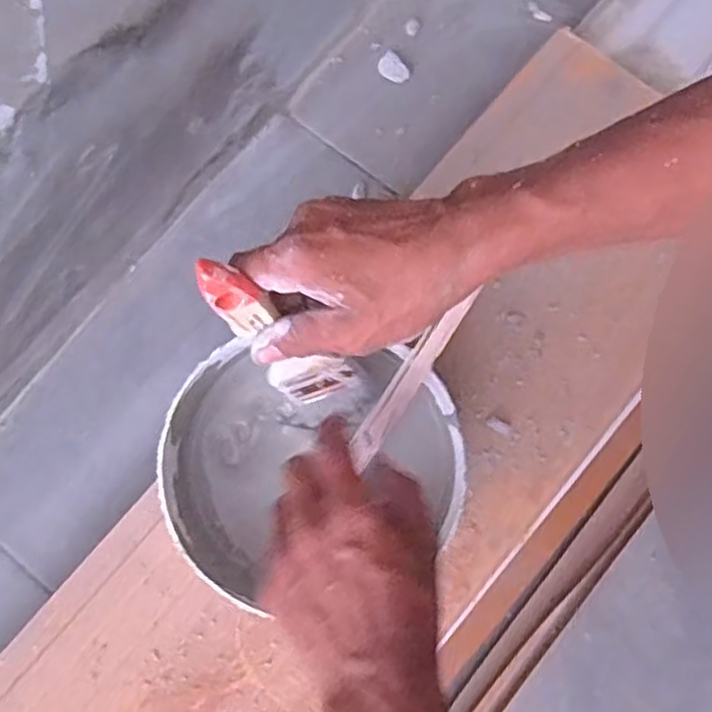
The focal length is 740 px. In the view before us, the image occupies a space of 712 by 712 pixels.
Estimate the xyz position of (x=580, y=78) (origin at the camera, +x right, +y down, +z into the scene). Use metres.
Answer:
(0.167, -0.207, 0.552)

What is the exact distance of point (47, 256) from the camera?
0.502 metres

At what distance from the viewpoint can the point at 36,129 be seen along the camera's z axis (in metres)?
0.414

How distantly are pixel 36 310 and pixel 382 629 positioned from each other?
35.3 cm

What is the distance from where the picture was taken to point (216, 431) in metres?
0.490

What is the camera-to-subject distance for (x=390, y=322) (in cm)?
34.8

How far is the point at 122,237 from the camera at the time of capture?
56.4 cm

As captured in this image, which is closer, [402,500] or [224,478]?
[402,500]

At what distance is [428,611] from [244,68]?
415 mm

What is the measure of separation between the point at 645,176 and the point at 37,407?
466mm

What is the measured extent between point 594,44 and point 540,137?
0.104 metres

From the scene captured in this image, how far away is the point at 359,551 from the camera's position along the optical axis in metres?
0.327

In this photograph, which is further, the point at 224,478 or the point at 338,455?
the point at 224,478

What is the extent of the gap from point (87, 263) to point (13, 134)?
14.9cm

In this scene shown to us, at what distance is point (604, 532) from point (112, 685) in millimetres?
346

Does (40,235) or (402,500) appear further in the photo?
(40,235)

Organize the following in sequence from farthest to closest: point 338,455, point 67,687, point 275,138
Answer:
point 275,138 → point 67,687 → point 338,455

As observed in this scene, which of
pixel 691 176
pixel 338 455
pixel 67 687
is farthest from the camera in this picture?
pixel 67 687

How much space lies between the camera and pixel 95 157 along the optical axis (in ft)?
1.565

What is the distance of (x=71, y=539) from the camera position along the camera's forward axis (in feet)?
1.775

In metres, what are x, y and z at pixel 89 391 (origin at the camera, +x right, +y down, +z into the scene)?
(-0.208, 0.028, 0.573)

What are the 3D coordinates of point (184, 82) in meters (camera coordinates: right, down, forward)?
(-0.117, -0.187, 0.503)

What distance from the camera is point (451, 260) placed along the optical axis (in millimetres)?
330
